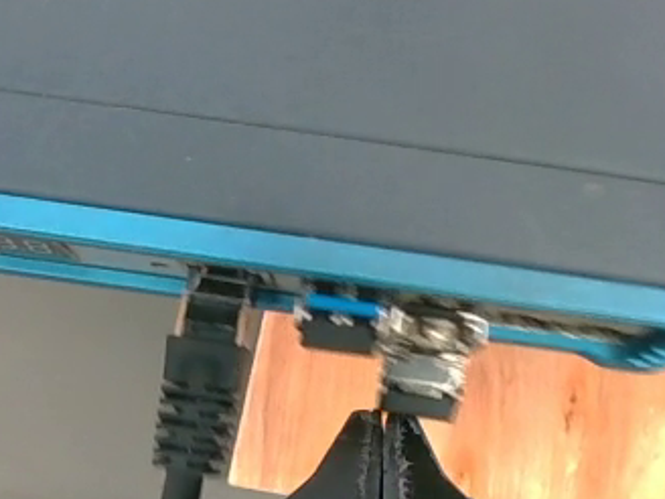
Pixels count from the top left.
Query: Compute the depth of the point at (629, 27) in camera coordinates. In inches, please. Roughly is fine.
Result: Approximately 5 inches.
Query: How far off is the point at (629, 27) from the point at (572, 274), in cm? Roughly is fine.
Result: My estimate is 4 centimetres.
